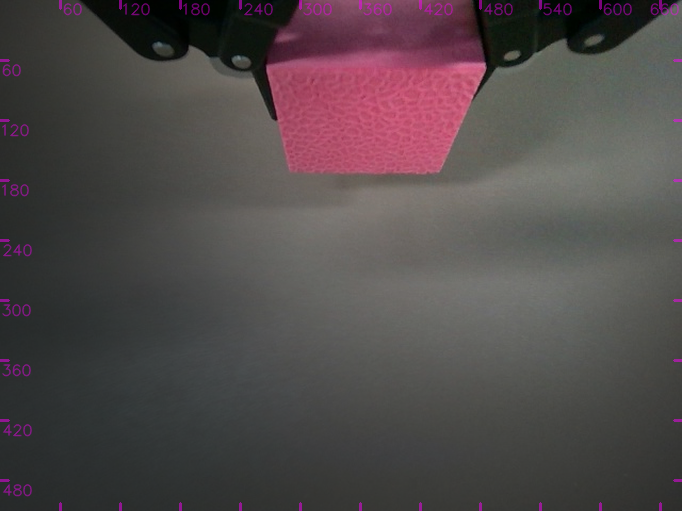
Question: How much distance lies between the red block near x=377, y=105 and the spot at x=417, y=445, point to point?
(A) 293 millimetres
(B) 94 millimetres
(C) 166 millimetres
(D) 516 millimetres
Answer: (C) 166 millimetres

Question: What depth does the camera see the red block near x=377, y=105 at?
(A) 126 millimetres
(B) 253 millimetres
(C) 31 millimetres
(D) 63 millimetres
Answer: (A) 126 millimetres

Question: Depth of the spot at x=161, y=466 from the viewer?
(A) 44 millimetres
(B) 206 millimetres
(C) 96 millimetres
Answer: (B) 206 millimetres

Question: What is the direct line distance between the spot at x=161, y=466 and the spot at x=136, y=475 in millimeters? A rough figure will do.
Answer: 13 millimetres

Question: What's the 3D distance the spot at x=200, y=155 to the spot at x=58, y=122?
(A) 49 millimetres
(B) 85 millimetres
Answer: (B) 85 millimetres

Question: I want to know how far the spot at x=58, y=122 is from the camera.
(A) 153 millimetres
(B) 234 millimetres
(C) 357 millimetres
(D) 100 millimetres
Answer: (B) 234 millimetres

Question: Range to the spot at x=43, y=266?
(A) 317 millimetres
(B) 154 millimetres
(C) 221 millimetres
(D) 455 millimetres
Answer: (C) 221 millimetres

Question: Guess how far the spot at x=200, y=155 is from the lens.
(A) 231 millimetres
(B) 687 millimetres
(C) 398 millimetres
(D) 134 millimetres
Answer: (A) 231 millimetres

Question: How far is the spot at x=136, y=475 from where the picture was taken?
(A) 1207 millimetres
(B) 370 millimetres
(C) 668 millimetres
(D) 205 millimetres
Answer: (D) 205 millimetres

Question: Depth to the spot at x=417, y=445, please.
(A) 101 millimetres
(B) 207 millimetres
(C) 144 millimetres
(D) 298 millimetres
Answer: (B) 207 millimetres

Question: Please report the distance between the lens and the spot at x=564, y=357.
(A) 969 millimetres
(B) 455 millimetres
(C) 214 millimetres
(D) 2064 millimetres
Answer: (C) 214 millimetres

